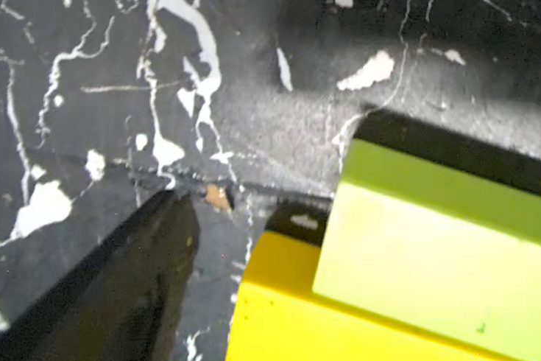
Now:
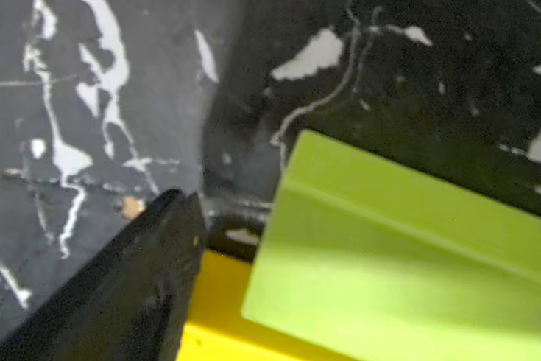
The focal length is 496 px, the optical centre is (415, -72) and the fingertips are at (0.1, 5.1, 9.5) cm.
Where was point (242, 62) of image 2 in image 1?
[313, 75]
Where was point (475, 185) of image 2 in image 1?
[500, 178]
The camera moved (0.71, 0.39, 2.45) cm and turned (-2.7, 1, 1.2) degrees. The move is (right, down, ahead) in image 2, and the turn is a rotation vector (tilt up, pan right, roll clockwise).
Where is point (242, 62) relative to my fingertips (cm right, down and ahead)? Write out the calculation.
In image 1: (313, 75)
Lens distortion: small
Corrected for the turn = (313, 75) rotated by (2.7, -1, -1.2) degrees = (308, 53)
Disparity in x = 308 - 242 = 66 px
Pixels from centre = 308 - 415 = -107 px
Depth = (focal length × move right - pixels from centre × move ahead) / disparity = (496 × 0.71 - (-107) × 2.45) / 66 = (352.16 - (-262.15)) / 66 = 614.31 / 66 = 9.3 cm
Right of the camera ≈ -3.2 cm
Down from the camera ≈ 2.3 cm
From the fingertips = (right, down, depth) - fingertips = (-3.2, 2.3, 9.3) - (0.1, 5.1, 9.5) = (-3.3, -2.8, -0.2) cm
If I closed now, would that point be between the fingertips? no
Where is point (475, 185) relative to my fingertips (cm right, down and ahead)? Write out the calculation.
In image 1: (500, 178)
Lens distortion: small
Corrected for the turn = (500, 178) rotated by (2.7, -1, -1.2) degrees = (494, 147)
Disparity in y = 147 - 185 = -38 px
Pixels from centre = 147 - (-72) = 219 px
Depth = (focal length × move down - pixels from centre × move ahead) / disparity = (496 × 0.39 - 219 × 2.45) / (-38) = (193.44 - 536.55) / (-38) = -343.11 / (-38) = 9.0 cm
Right of the camera ≈ 1.1 cm
Down from the camera ≈ 4.4 cm
From the fingertips = (right, down, depth) - fingertips = (1.1, 4.4, 9.0) - (0.1, 5.1, 9.5) = (1.0, -0.7, -0.5) cm
If I closed now, would that point be between the fingertips? yes
